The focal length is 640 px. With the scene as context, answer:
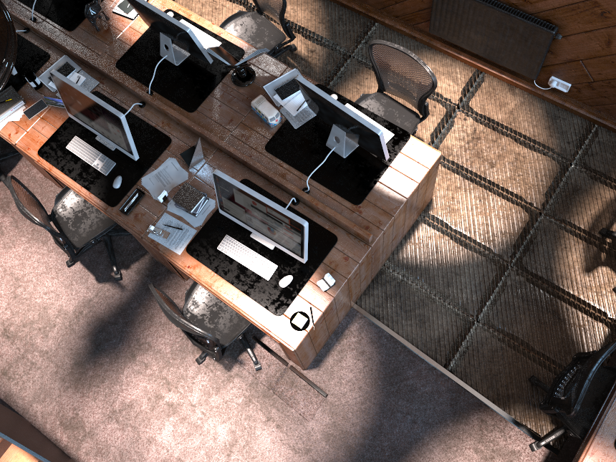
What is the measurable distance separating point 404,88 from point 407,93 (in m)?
0.06

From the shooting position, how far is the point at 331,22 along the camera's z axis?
5.95 m

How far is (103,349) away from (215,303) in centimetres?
111

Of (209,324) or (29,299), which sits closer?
(209,324)

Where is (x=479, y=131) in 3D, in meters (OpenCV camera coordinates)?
(1.44, -0.83, 5.37)

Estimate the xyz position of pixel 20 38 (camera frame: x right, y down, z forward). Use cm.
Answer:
(-241, -162, 526)

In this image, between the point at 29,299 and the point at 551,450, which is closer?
the point at 551,450

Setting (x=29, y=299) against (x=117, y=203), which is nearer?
(x=117, y=203)

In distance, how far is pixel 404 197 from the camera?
4.41 m

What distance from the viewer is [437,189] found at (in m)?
5.21

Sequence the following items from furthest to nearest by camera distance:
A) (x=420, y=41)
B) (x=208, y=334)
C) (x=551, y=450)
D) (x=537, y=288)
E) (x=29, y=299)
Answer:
(x=420, y=41)
(x=29, y=299)
(x=537, y=288)
(x=551, y=450)
(x=208, y=334)

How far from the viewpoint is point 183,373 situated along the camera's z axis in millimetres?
4816

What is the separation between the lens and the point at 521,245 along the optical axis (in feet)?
16.3

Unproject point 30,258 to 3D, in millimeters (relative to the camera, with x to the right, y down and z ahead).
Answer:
(-2346, 230, 5305)

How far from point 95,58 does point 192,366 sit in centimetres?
259

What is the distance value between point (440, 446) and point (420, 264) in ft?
4.43

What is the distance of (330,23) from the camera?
234 inches

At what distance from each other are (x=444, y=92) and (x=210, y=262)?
8.62 ft

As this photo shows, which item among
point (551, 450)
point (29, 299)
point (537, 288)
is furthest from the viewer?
point (29, 299)

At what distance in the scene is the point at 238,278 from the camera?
14.0ft

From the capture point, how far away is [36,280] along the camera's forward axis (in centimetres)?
522

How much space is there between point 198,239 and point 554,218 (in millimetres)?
2773

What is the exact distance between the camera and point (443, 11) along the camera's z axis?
522 centimetres
